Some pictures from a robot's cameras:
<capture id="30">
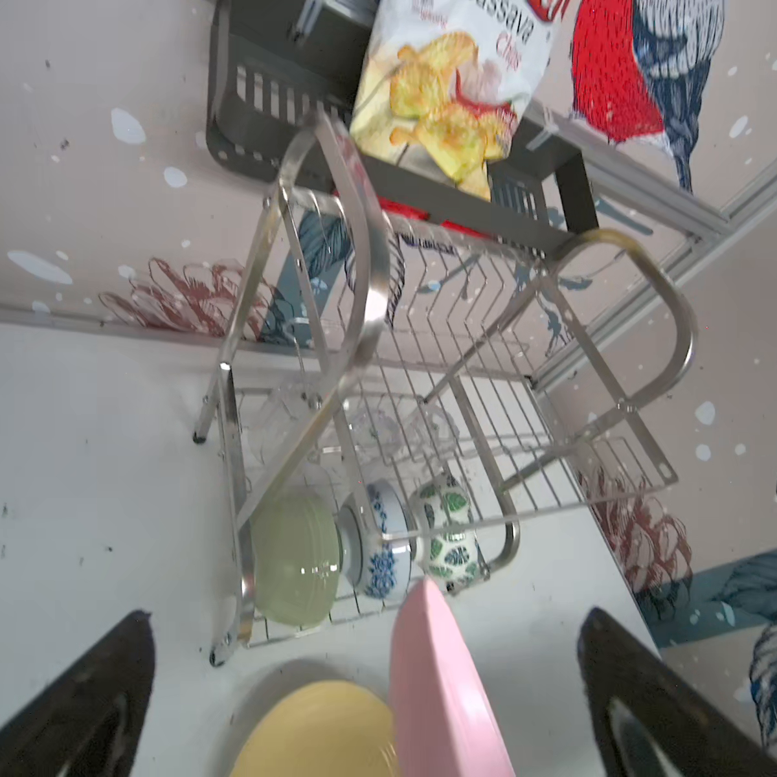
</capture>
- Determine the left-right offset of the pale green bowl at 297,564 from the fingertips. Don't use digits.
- left by five centimetres
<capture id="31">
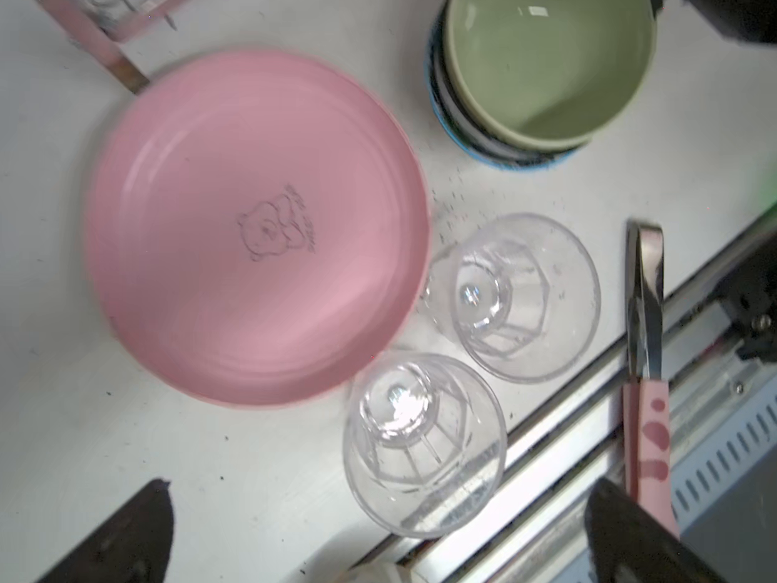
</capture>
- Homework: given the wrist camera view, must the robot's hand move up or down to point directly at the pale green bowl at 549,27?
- up
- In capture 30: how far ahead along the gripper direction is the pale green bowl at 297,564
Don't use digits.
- twenty centimetres
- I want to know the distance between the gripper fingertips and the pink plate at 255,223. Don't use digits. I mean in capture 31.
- twenty-one centimetres
